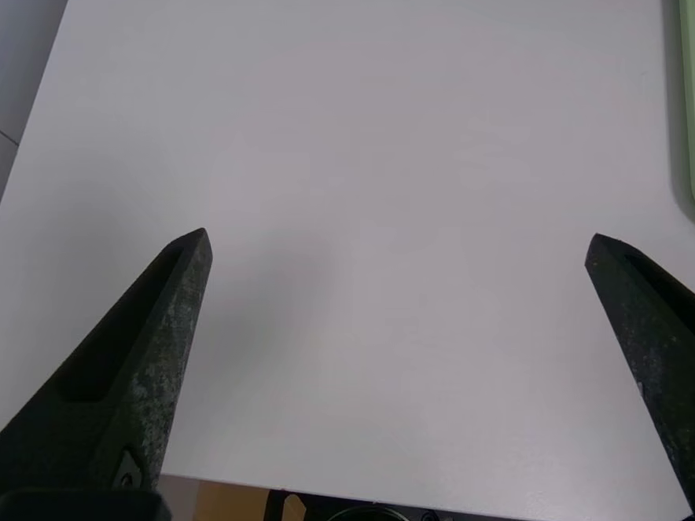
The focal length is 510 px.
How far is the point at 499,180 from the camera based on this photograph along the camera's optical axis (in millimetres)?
311

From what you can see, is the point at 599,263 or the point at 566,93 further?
the point at 566,93

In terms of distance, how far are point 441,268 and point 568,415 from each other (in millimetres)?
106

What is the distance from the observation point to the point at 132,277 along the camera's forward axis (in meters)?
0.298

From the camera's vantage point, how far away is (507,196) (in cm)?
30.8

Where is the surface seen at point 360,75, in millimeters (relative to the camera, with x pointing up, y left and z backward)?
(121, -9, -332)

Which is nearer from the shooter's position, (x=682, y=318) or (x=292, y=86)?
(x=682, y=318)

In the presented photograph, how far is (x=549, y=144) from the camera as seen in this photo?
0.317 meters

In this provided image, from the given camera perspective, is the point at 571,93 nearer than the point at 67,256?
No

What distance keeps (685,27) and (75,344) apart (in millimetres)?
433

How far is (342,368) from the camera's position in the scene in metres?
0.282

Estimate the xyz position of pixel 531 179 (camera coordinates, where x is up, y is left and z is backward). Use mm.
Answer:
(50, -114, -311)

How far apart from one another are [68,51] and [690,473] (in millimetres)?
395

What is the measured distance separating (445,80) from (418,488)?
0.248 meters

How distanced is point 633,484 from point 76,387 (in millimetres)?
285

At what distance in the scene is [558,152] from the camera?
315mm

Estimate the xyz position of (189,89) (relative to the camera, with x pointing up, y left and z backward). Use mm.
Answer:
(111, 102, -331)

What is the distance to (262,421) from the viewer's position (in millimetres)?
275

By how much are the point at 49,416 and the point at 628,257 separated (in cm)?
11.0

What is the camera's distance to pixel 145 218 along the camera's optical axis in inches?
12.12

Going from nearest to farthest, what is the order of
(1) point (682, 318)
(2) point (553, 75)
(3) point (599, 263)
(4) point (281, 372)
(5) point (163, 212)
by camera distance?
1. (1) point (682, 318)
2. (3) point (599, 263)
3. (4) point (281, 372)
4. (5) point (163, 212)
5. (2) point (553, 75)

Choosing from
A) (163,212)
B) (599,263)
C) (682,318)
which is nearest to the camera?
(682,318)

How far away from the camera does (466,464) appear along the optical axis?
26.7 centimetres
